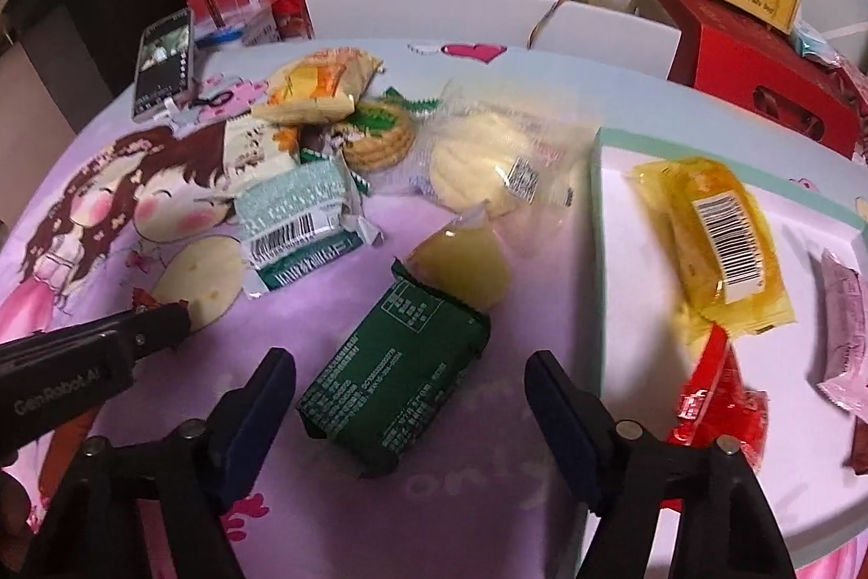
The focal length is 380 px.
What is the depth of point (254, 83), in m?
0.304
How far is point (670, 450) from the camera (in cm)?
6.1
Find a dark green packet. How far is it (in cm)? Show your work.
Location: (393, 377)
Edge pixels: (346, 340), (441, 406)
Apparent size = sqrt((441 - 346)**2 + (406 - 340)**2) = 116 px
True size ~ 4.3 cm
Depth = focal length * true size / apparent size = 380 * 4.3 / 116 = 14.1 cm
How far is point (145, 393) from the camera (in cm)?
15.3
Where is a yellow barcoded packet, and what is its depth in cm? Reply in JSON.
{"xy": [712, 242], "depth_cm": 12.1}
